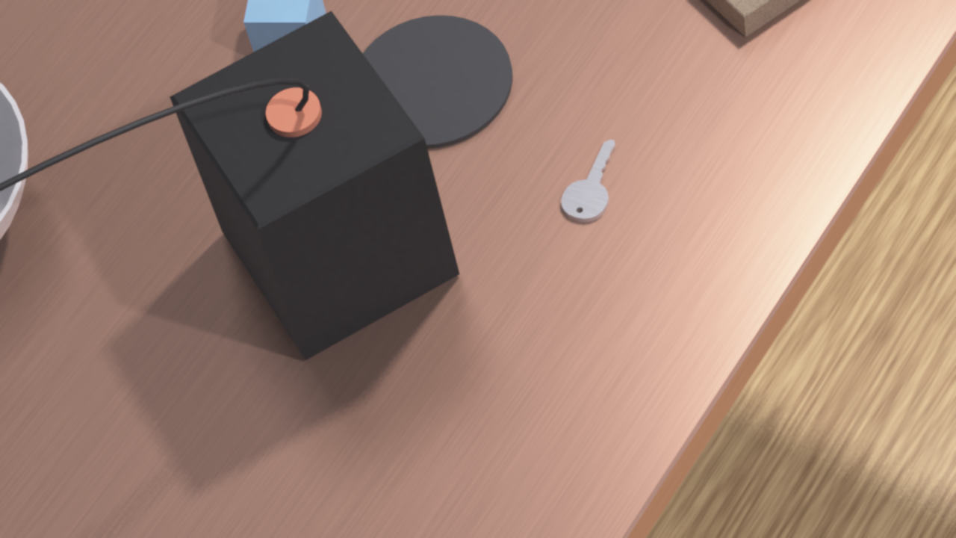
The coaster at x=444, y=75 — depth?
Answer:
1.58 m
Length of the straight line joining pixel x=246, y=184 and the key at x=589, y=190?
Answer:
0.23 m
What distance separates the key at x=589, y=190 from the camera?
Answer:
1.52 m
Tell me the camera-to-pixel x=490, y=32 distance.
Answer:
1.59 m
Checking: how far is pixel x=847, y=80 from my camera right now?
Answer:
1.54 m
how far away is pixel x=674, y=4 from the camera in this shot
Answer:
1.59 m
